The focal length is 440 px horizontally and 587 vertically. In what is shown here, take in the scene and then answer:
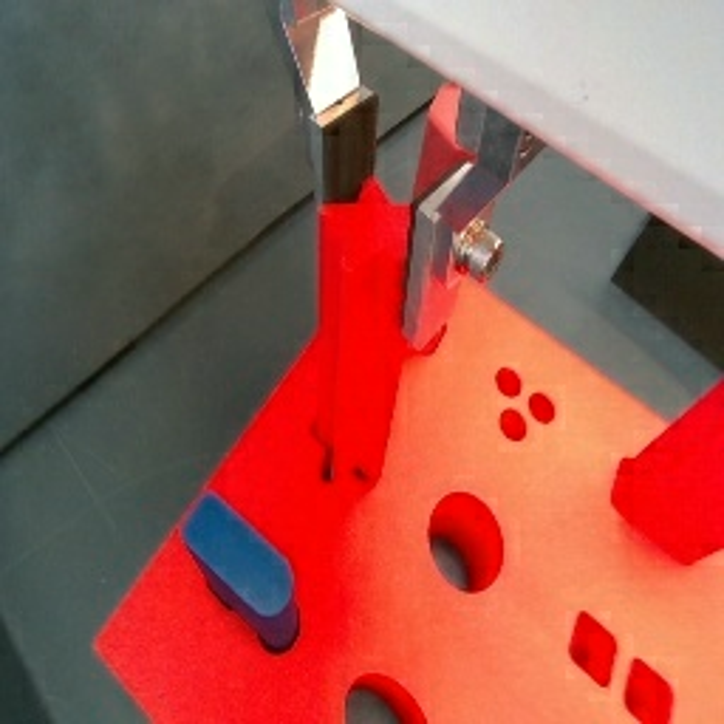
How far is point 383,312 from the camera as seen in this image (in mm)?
144

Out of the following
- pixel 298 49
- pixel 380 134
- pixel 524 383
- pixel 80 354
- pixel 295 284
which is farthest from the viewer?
pixel 380 134

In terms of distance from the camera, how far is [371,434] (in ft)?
0.618

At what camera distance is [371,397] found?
0.172m

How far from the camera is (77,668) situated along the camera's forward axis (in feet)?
0.694

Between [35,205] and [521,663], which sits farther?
[35,205]

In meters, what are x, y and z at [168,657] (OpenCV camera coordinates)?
(-0.074, 0.087, 0.174)

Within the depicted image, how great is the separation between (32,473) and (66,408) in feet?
0.108

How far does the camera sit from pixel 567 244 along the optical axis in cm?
37.4

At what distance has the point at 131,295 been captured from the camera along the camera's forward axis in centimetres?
28.2

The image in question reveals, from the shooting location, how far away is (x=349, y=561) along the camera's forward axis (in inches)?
7.74

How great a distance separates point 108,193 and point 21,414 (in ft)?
0.359

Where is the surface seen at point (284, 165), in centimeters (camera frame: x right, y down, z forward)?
(-5.3, -11.6, 34.1)

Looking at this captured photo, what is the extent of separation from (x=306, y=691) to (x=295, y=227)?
251 millimetres

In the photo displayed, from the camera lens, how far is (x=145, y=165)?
281 millimetres

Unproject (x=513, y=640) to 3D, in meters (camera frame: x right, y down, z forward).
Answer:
(0.069, 0.089, 0.189)

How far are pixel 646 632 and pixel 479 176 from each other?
0.609ft

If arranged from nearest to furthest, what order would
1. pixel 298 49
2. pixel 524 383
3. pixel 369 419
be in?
pixel 298 49 → pixel 369 419 → pixel 524 383

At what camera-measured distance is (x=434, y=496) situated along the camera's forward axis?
21.3 cm

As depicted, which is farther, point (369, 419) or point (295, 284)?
point (295, 284)

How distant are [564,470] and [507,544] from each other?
0.047m

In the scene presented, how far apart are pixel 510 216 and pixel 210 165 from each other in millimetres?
247

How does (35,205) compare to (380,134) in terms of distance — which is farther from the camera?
(380,134)
